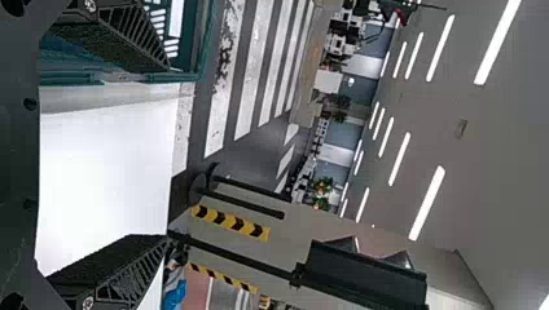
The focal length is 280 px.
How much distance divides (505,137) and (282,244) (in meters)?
2.378

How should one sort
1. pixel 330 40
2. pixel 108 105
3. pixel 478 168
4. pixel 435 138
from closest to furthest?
1. pixel 108 105
2. pixel 478 168
3. pixel 435 138
4. pixel 330 40

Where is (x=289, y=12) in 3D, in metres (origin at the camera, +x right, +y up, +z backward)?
(0.219, 2.112, -4.158)

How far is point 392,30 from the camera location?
1406.9 cm

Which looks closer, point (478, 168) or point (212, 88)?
point (212, 88)

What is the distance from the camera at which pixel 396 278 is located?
167.7 centimetres

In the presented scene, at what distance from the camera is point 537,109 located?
236.2cm

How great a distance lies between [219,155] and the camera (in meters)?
3.096

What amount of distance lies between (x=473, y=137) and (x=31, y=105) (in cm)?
401.0

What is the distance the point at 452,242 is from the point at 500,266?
0.850m

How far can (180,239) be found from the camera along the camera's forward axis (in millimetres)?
1851

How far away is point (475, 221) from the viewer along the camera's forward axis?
109.54 inches

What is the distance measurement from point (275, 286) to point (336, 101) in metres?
13.682

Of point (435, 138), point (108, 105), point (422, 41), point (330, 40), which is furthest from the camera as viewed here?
point (330, 40)

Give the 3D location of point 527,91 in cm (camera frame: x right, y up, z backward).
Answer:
(233.6, 58.1, -257.1)

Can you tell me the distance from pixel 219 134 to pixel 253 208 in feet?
2.915

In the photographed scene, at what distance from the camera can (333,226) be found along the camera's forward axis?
2972mm

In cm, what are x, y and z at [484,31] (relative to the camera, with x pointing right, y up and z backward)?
(289.1, 168.6, -382.4)

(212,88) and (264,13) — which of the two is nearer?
(212,88)

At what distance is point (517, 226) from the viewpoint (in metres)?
2.210

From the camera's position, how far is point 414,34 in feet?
28.109

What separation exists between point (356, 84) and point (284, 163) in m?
9.411
